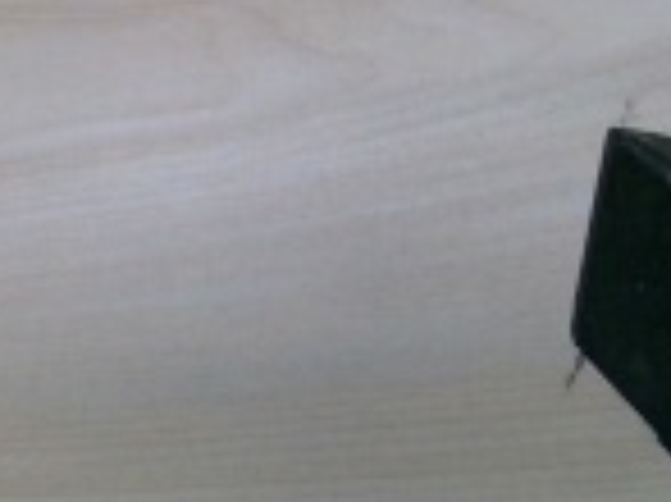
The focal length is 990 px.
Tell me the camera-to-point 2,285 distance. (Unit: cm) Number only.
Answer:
21.4
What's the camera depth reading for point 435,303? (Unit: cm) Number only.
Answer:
20.7
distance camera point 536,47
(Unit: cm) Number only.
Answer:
22.2
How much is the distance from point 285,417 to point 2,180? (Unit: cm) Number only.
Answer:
8.5
